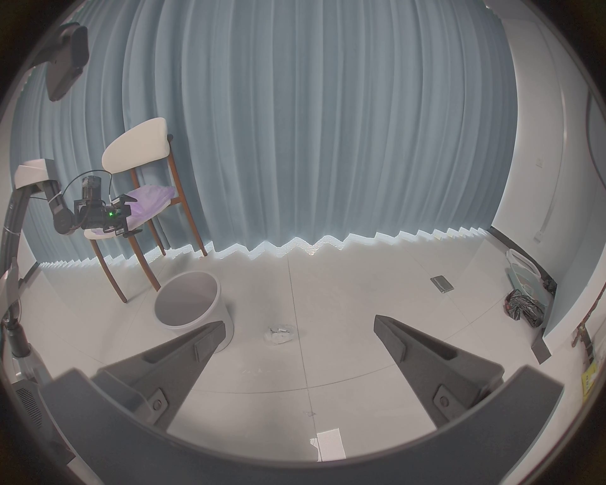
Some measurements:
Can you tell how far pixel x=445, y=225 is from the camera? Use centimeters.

102.2

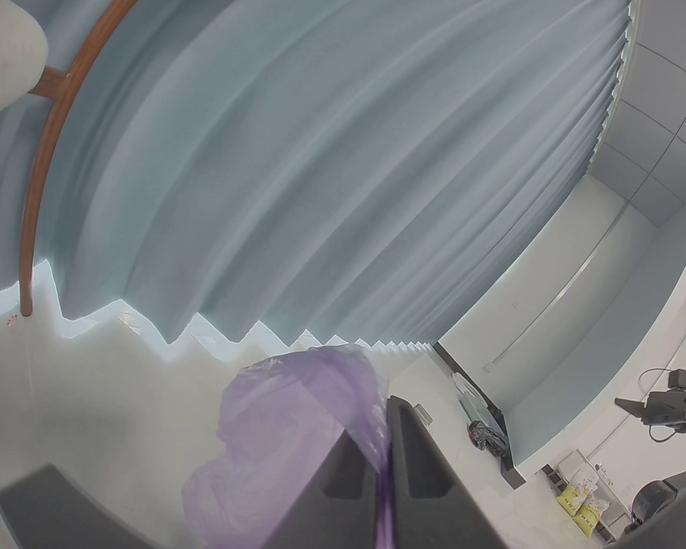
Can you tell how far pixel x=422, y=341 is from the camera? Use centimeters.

187.4

